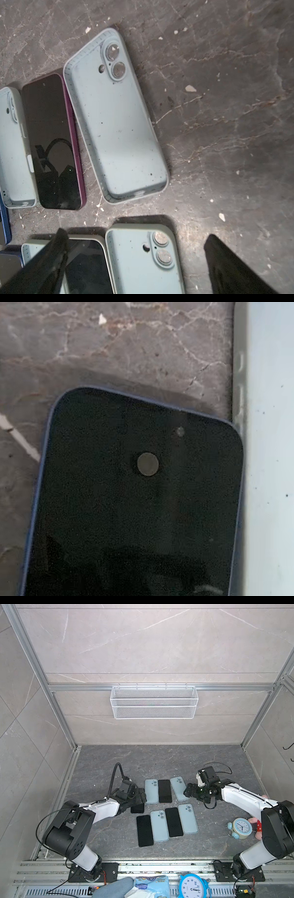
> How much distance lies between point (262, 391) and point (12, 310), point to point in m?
0.10
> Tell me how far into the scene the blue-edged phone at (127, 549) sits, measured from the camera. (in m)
0.11
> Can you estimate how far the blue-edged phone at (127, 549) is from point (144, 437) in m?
0.04
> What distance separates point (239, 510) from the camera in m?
0.13
